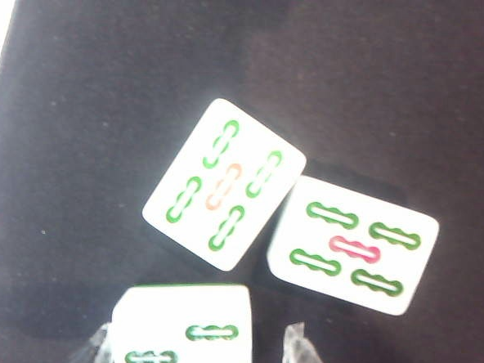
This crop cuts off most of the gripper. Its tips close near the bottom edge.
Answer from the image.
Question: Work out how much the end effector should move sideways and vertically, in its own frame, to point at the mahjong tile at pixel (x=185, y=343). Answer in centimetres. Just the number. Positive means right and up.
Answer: (-0.6, -2.1)

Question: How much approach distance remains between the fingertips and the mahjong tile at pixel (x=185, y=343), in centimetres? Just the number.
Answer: 1.8

